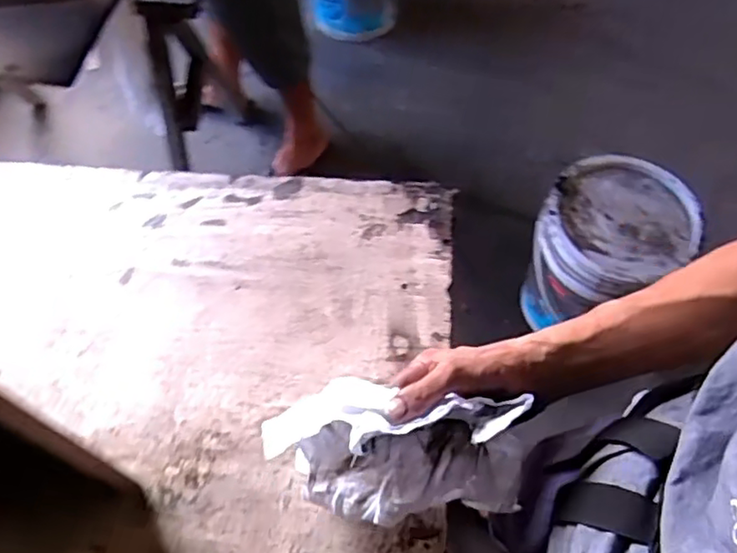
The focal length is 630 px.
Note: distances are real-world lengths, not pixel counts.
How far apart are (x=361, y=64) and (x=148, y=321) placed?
1.48 metres

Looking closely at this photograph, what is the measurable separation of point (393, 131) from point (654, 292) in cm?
160.3

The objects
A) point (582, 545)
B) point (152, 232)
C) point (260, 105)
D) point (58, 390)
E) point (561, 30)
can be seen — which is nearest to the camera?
point (582, 545)

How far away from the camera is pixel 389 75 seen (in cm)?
193.4

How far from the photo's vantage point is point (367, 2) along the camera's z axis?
2.04 meters

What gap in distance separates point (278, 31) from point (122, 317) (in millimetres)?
891

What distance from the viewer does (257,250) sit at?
674mm

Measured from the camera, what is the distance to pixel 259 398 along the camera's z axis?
1.942 ft

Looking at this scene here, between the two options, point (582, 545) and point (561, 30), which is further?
point (561, 30)

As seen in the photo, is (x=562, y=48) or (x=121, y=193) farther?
(x=562, y=48)

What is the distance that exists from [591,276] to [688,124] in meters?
1.31

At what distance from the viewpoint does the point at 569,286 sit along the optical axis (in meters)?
1.28

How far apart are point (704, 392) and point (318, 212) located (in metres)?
0.44

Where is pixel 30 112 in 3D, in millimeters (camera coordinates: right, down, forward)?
(-984, -479, 1878)

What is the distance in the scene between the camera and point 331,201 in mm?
703

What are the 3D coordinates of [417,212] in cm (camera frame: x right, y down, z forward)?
(5.5, -7.1, 69.3)

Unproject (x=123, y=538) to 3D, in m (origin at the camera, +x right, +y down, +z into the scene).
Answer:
(-0.204, 0.218, 0.534)

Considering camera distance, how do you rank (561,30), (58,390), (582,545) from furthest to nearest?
(561,30) → (58,390) → (582,545)

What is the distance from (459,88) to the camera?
2.01m

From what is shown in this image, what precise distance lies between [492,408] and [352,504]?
130 mm

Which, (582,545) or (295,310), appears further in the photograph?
(295,310)

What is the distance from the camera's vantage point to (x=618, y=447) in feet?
1.48

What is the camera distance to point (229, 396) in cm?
59.2
